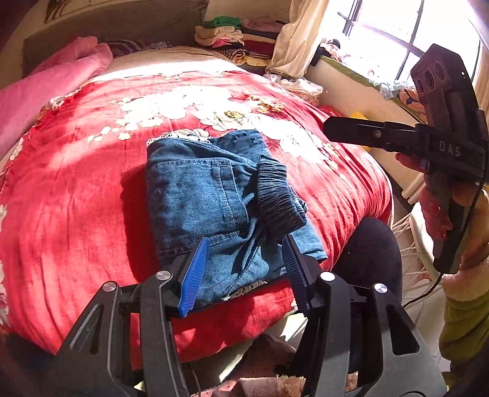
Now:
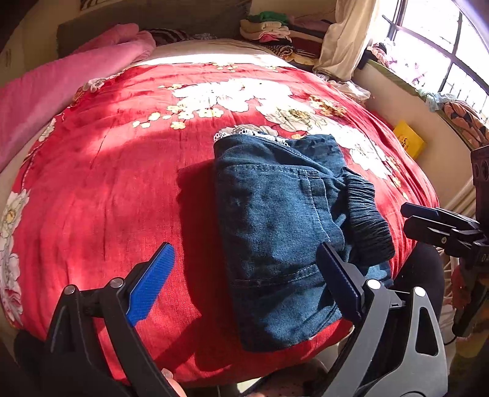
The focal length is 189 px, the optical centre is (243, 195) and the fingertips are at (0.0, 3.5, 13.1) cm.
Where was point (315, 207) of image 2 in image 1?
[224, 189]
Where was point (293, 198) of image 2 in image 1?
[203, 183]
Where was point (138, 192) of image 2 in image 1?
[92, 194]
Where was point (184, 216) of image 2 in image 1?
[126, 209]
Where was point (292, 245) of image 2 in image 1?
[200, 219]
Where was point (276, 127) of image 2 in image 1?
[209, 129]
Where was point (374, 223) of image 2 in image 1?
[277, 196]
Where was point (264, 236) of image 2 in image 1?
[176, 214]
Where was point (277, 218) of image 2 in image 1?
[187, 199]
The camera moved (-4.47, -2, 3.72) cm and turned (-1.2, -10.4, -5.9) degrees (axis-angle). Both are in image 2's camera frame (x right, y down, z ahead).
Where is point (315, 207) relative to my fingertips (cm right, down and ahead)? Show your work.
In image 1: (224, 189)
Lens distortion: too large to triangulate
Depth by eye ≈ 14.9 cm
Right of the camera ≈ 6.0 cm
Down from the camera ≈ 1.0 cm
From the fingertips = (right, down, depth) − fingertips = (6.0, 1.0, 14.9) − (0.0, 3.5, 13.1) = (6.0, -2.5, 1.8) cm
Would closing now pinch that exact spot? no
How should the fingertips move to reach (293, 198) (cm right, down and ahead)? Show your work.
In image 1: (203, 183)
Lens distortion: small
Without the rotation = (203, 183) rotated by (1.2, 10.4, 5.9) degrees = (239, 177)
Shift in x = 239 − 293 = -54 px
Pixels from centre = 239 − 243 = -4 px
Depth = (focal length × move right − pixels from centre × move ahead) / shift = (189 × (-4.47) − (-4) × 3.72) / (-54) = (-844.83 − (-14.88)) / (-54) = -829.95 / (-54) = 15.4 cm
Right of the camera = (x − centre x) × depth / focal length = (293 − 243) × 15.4 / 189 = 4.1 cm
Down from the camera = (y − centre y) × depth / focal length = (198 − 195) × 15.4 / 189 = 0.2 cm
From the fingertips = (right, down, depth) − fingertips = (4.1, 0.2, 15.4) − (0.0, 3.5, 13.1) = (4.1, -3.3, 2.3) cm
Would closing now pinch that exact spot? no
